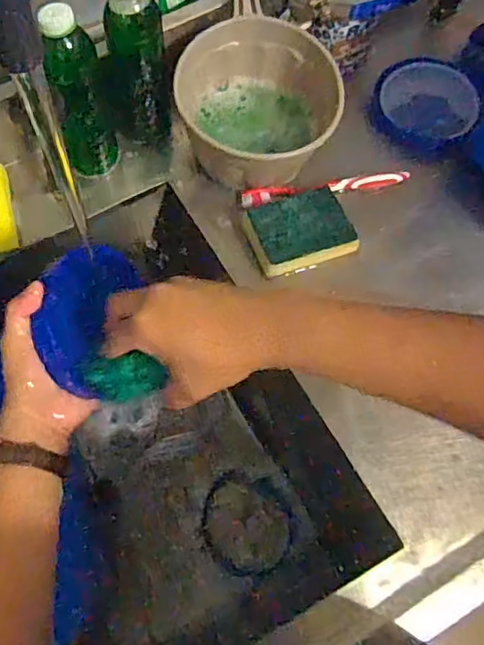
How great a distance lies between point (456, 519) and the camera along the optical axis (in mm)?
539

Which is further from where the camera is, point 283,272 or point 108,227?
point 108,227

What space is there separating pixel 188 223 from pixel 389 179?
227mm

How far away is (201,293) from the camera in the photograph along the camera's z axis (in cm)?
38.3

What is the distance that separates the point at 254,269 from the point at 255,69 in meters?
0.237

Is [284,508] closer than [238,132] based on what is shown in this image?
No

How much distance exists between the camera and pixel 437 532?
54.2cm

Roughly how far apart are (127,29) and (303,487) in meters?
0.652

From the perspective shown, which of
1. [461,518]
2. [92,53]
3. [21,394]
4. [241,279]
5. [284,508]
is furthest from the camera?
[284,508]

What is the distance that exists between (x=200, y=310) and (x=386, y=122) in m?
0.418

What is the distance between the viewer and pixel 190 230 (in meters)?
0.626

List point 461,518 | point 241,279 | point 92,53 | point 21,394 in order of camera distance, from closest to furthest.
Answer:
point 21,394 → point 92,53 → point 461,518 → point 241,279

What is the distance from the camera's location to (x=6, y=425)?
15.89 inches

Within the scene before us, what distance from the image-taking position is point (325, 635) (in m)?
0.497

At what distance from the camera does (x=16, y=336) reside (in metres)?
0.406

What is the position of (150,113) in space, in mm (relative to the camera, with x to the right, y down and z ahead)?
(-103, -235, 592)

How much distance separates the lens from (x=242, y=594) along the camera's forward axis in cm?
81.7

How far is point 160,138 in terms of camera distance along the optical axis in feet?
2.069

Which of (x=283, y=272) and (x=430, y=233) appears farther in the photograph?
(x=430, y=233)

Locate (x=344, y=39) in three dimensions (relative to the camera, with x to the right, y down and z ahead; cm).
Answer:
(11.7, -33.2, 63.7)

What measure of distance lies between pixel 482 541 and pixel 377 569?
8.9 centimetres

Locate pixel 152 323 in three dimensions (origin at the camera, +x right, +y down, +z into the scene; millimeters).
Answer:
(-63, -1, 385)

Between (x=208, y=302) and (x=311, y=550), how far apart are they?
0.562 meters
